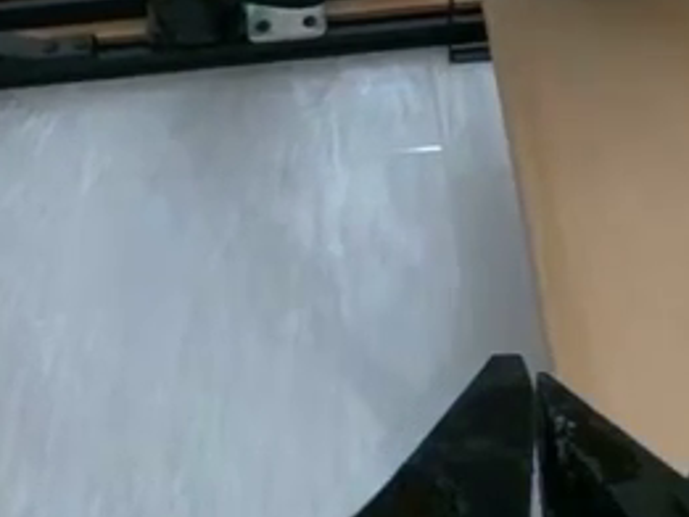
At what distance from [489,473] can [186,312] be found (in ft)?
1.38

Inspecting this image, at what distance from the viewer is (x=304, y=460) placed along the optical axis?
434 mm

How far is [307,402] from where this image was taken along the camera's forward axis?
448mm

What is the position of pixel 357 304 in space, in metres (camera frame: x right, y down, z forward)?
(0.008, 0.025, 0.473)

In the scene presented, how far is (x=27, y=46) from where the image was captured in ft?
1.83

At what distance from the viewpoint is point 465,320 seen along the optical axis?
18.20 inches

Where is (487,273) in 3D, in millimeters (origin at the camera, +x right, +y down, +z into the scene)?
(81, 8, 476)

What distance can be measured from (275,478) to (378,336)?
0.298ft

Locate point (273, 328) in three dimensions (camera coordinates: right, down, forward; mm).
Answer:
(-37, 38, 472)

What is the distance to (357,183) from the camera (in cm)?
51.3

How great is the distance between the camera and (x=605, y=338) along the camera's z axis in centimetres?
29.0

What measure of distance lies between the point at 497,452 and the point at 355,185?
440mm

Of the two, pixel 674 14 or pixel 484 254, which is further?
pixel 484 254

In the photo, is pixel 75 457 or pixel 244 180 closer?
pixel 75 457

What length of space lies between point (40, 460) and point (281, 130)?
0.23m

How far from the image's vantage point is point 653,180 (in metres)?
0.32

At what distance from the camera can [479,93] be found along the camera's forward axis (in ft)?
1.77

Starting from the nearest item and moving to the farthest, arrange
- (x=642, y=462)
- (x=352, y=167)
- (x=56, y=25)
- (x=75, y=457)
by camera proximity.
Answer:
(x=642, y=462) < (x=75, y=457) < (x=352, y=167) < (x=56, y=25)

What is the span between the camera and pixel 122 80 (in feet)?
1.87

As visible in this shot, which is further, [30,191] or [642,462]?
[30,191]

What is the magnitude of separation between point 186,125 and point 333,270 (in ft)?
0.47

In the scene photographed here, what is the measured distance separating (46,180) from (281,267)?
0.16m

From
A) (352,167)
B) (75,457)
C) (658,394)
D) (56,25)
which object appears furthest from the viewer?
(56,25)
